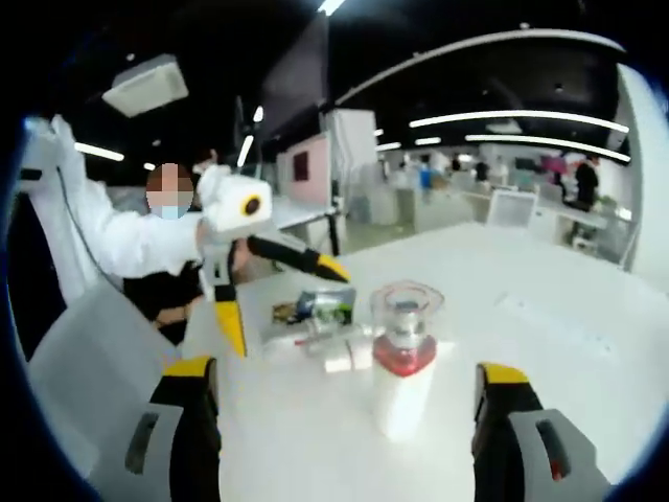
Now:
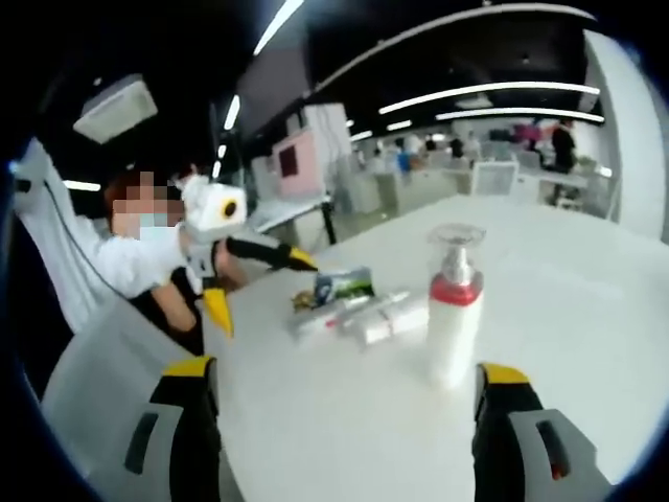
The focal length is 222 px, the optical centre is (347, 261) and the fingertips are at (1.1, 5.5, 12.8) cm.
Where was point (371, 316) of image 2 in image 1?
[336, 345]
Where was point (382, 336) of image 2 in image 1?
[343, 368]
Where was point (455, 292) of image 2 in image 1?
[397, 360]
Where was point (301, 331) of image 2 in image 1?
[270, 345]
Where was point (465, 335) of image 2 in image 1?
[406, 402]
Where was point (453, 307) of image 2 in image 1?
[394, 375]
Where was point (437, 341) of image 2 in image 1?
[381, 401]
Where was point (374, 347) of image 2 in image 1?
[335, 378]
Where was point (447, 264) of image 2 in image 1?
[392, 329]
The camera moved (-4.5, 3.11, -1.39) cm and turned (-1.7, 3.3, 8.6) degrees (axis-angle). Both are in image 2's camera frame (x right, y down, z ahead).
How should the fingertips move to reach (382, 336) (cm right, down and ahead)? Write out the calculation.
Same point in image 1: (343, 368)
Lens distortion: small
Without the rotation = (343, 368) rotated by (1.7, -3.3, -8.6) degrees = (346, 360)
Parallax in x = 346 - 382 = -36 px
Pixels from centre = 346 - 347 = -1 px
Depth = (focal length · move right - pixels from centre · move ahead) / parallax = (222 · (-4.5) - (-1) · (-1.39)) / (-36) = (-999 - 1.39) / (-36) = -1000.39 / (-36) = 27.8 cm
Right of the camera ≈ 4.5 cm
Down from the camera ≈ 9.8 cm
Offset = (right, down, depth) - fingertips = (4.5, 9.8, 27.8) - (1.1, 5.5, 12.8) = (3.4, 4.3, 15.0) cm
Would the fingertips close on that exact spot? no
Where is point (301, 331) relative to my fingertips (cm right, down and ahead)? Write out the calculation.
Same point in image 1: (270, 345)
Lens distortion: too large to triangulate
Depth by eye ≈ 32.5 cm
Right of the camera ≈ -7.1 cm
Down from the camera ≈ 10.7 cm
Offset = (right, down, depth) - fingertips = (-7.1, 10.7, 32.5) - (1.1, 5.5, 12.8) = (-8.2, 5.2, 19.7) cm
Would the fingertips close on that exact spot? no
